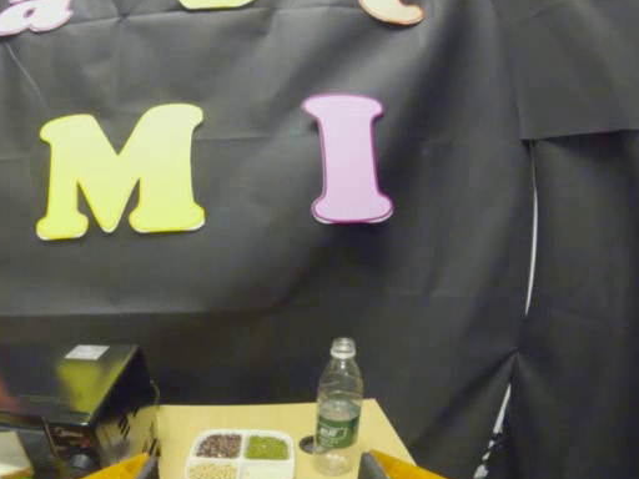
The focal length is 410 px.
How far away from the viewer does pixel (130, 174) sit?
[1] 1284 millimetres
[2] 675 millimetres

[2] 675 millimetres

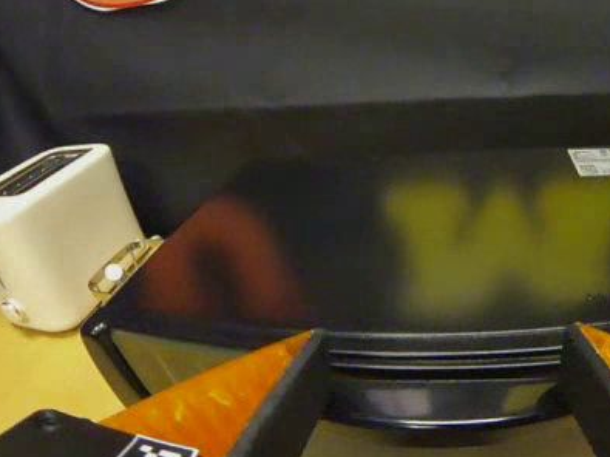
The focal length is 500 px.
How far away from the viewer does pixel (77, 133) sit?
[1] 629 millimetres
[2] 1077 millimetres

[1] 629 millimetres

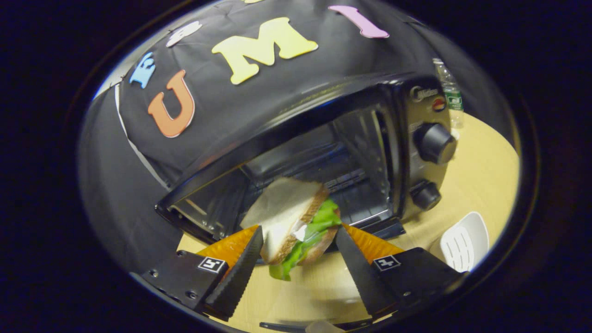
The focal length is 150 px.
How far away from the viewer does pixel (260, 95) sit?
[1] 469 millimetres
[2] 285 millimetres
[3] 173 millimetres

[1] 469 millimetres

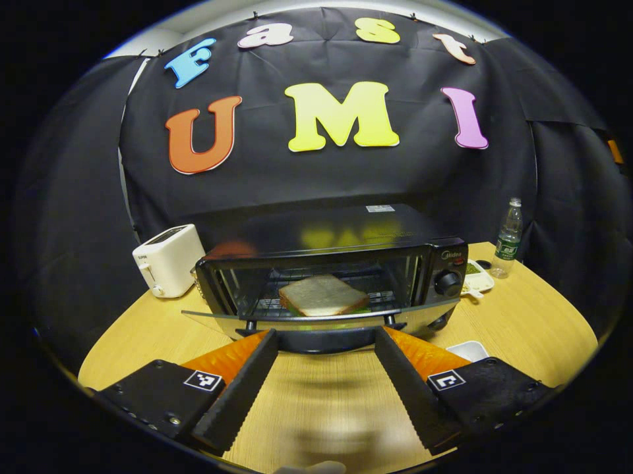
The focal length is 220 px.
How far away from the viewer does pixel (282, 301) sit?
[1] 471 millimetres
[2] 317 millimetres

[2] 317 millimetres

